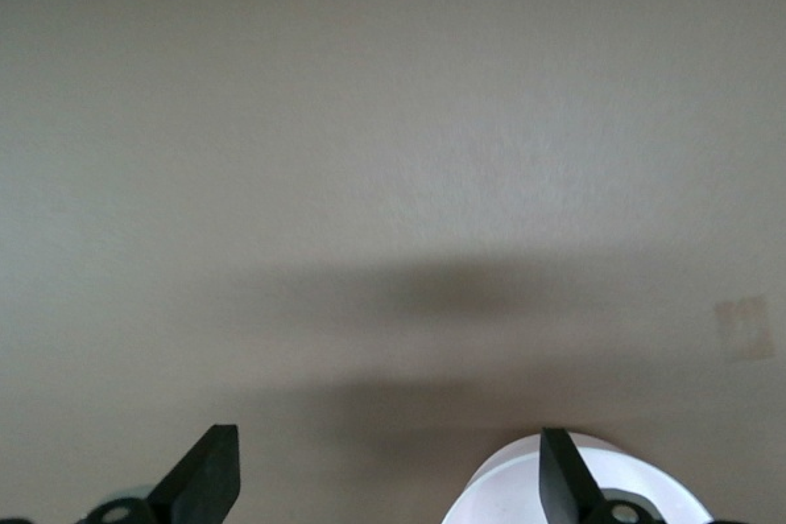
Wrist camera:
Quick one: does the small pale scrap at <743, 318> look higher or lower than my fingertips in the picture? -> In the picture, the small pale scrap at <743, 318> appears higher than the fingertips.
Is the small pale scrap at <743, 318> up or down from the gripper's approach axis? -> Go up.
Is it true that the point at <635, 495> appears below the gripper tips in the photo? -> Yes.
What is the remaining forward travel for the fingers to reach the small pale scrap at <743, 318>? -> Roughly 0.075 m ahead of the tips.
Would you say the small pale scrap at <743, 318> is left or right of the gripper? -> The small pale scrap at <743, 318>? right.
